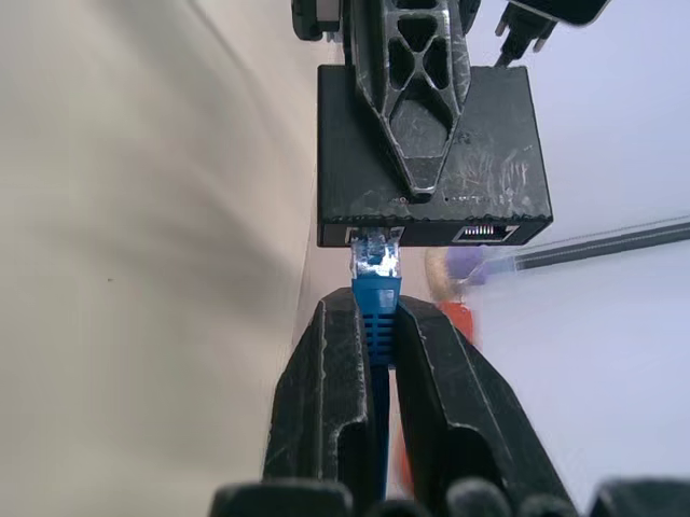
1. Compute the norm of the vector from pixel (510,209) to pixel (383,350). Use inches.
1.8
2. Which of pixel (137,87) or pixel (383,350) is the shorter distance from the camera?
pixel (383,350)
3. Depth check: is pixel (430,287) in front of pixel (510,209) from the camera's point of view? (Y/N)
N
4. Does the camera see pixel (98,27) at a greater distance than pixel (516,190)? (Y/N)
Y
